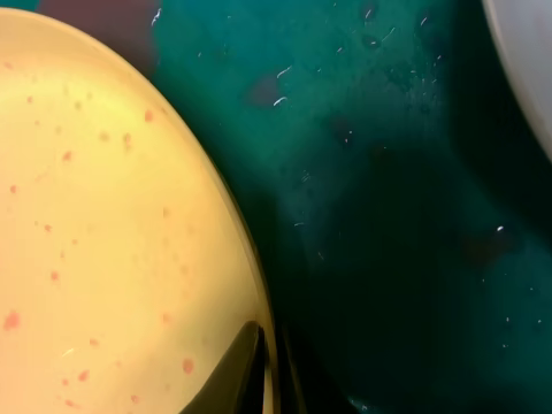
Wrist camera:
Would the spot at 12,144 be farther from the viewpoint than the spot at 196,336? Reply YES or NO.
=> YES.
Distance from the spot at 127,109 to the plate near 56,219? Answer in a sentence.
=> The direct distance between the plate near 56,219 and the spot at 127,109 works out to 4.6 cm.
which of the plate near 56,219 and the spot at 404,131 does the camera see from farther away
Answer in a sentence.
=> In terms of distance to the camera, between the plate near 56,219 and the spot at 404,131 the larger belongs to the plate near 56,219.
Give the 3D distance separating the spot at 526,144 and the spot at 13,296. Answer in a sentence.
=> As the crow flies, the spot at 526,144 to the spot at 13,296 is 16.3 cm.
